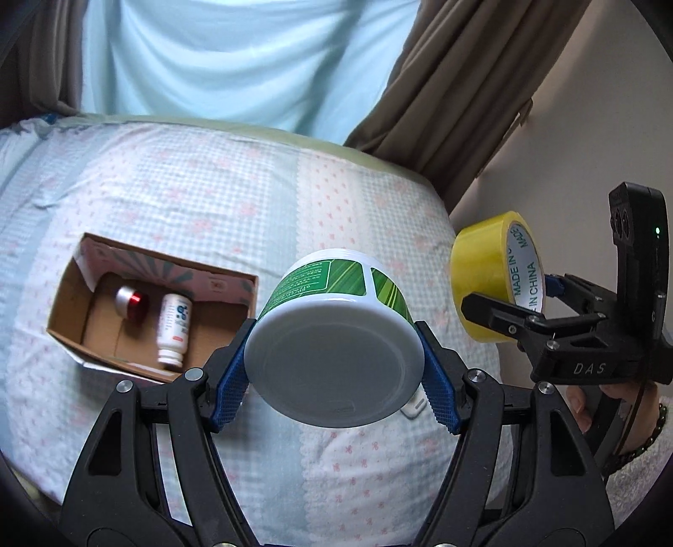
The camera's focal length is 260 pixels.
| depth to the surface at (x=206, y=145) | 56.7 cm |
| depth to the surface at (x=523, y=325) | 11.3 cm |
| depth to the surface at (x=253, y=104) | 81.1 cm |
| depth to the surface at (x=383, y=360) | 8.8 cm |
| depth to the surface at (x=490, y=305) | 14.0 cm |
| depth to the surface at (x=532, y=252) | 20.3 cm |
